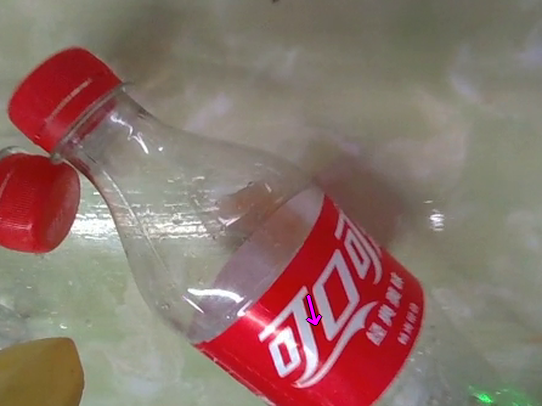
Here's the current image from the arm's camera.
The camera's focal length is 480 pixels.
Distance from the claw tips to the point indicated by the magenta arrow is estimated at 33 millimeters.
